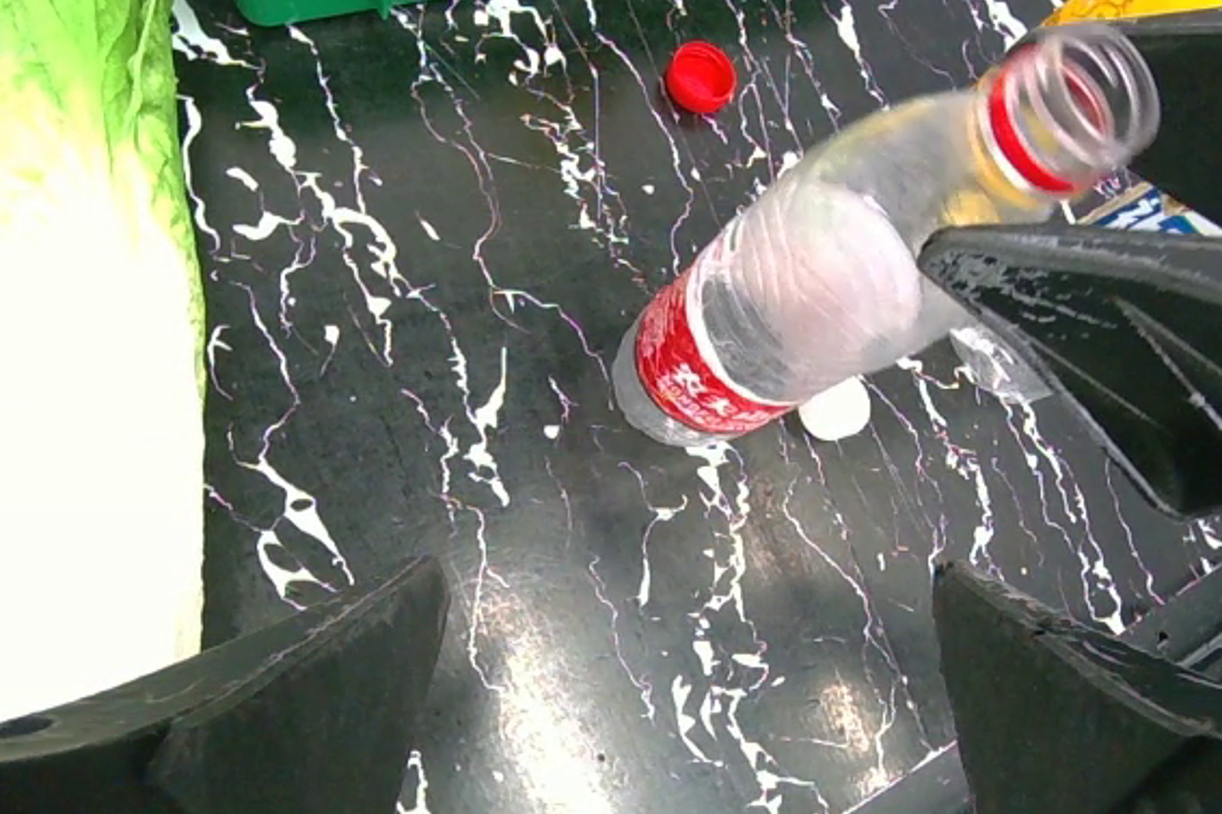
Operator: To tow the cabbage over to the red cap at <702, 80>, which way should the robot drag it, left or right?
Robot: right
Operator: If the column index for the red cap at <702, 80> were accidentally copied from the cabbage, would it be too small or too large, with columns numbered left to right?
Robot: too small
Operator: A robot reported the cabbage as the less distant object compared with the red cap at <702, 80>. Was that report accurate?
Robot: yes
